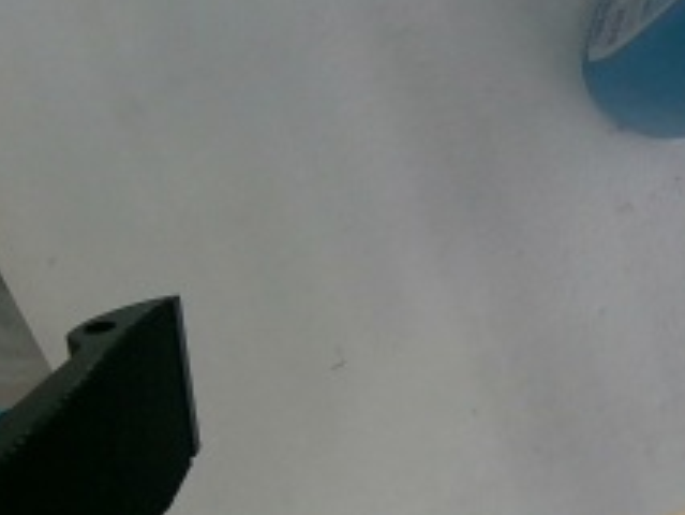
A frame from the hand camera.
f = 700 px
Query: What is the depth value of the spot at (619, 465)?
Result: 0.248 meters
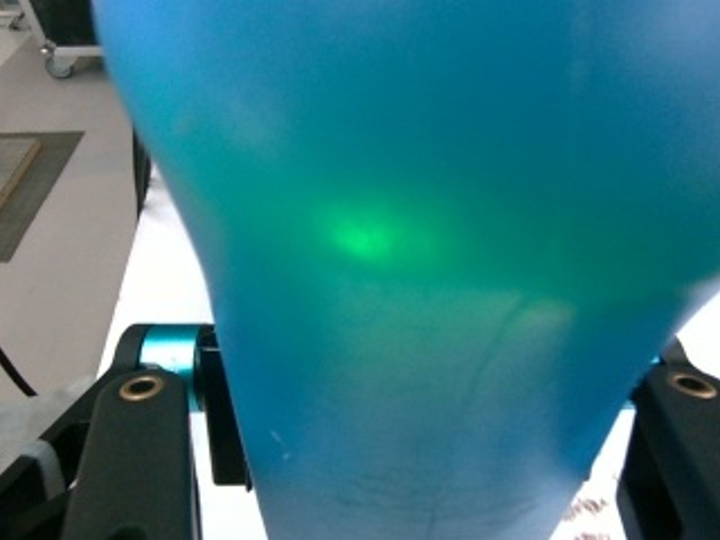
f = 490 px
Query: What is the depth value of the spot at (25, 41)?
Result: 2.361 meters
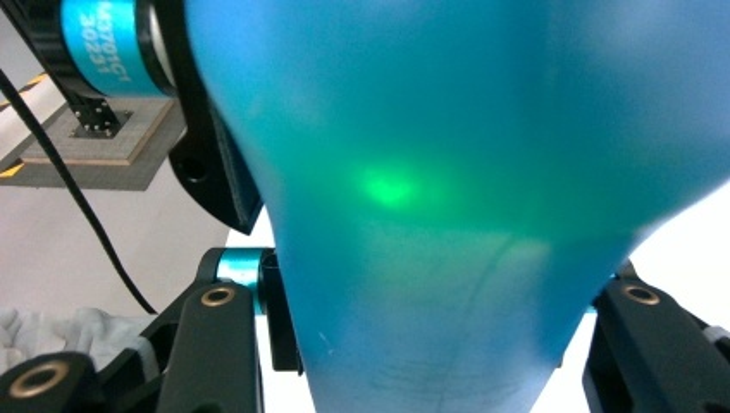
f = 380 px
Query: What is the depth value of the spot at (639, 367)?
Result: 0.057 meters
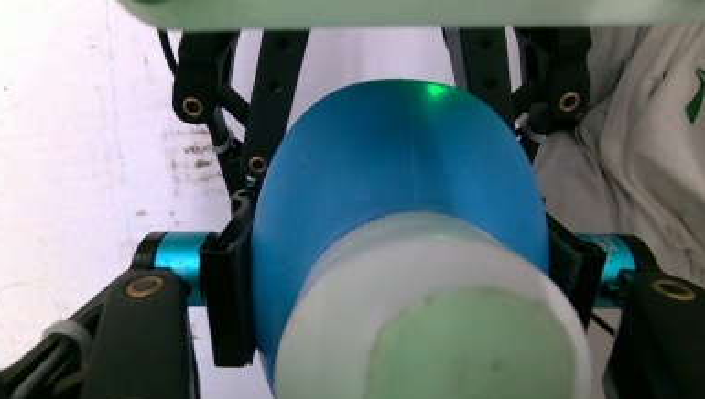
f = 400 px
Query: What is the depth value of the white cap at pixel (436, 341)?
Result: 0.053 meters
